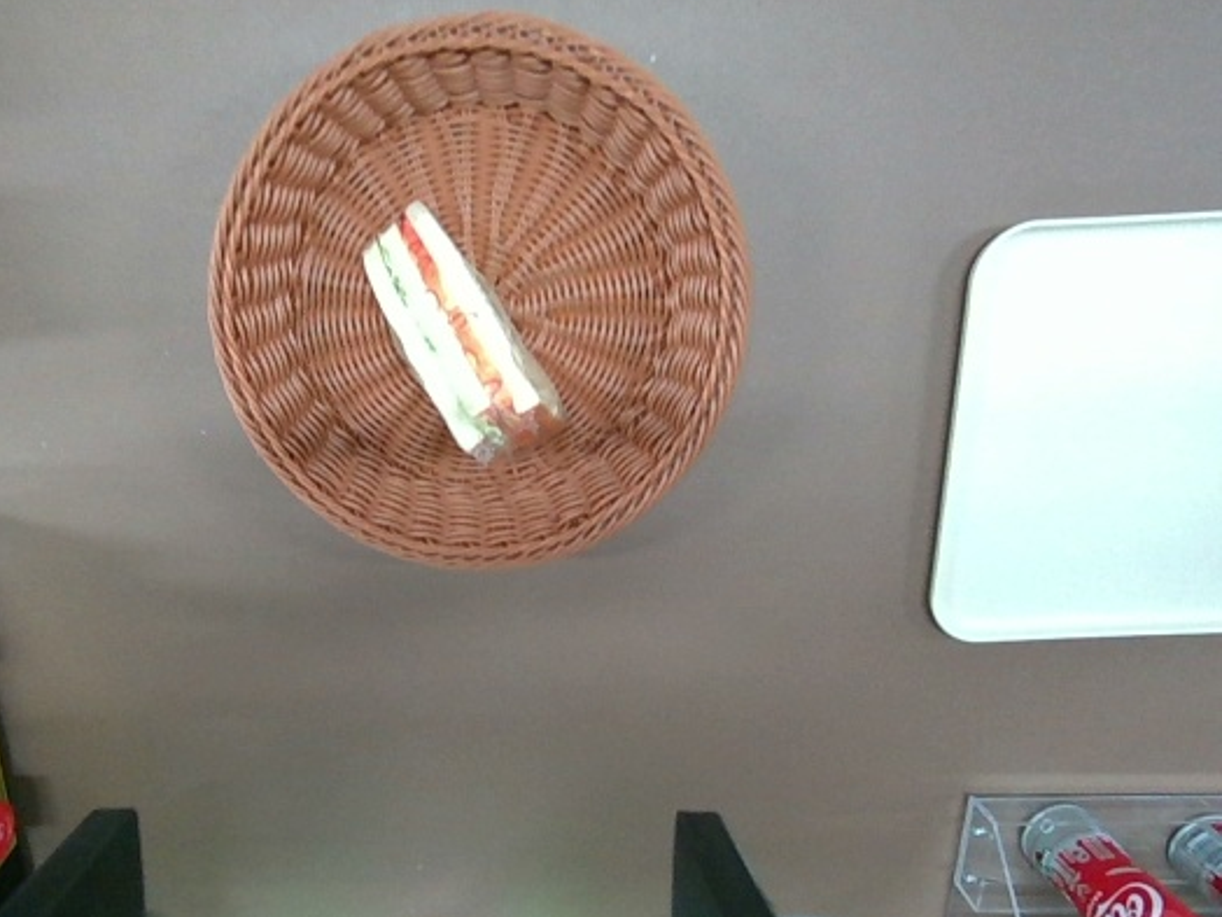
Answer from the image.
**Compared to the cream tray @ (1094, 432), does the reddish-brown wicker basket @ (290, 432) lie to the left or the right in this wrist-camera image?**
left

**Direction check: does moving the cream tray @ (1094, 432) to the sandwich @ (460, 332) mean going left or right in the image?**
left

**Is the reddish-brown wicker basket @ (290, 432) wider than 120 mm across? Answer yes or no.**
yes

